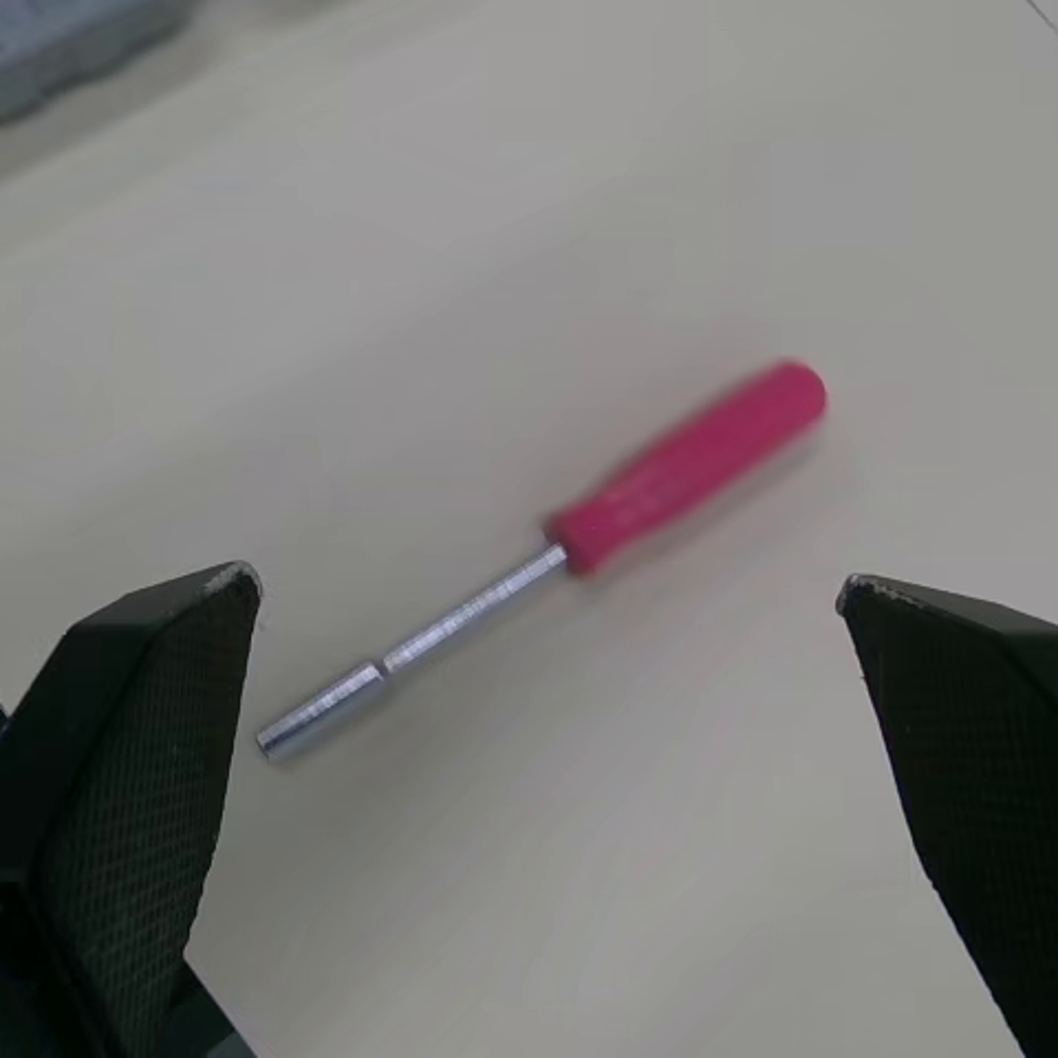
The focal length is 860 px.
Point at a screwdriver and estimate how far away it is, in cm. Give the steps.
Pixel: (717, 446)
Edge pixels: (261, 750), (818, 379)
Size in pixels = sqrt((818 - 261)^2 + (750 - 379)^2) = 669 px
Real size ≈ 17.1 cm
Depth = focal length * real size / size in pixels = 860 * 17.1 / 669 = 22.0 cm
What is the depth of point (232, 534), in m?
0.212
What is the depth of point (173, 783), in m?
0.074
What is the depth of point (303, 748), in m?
0.204
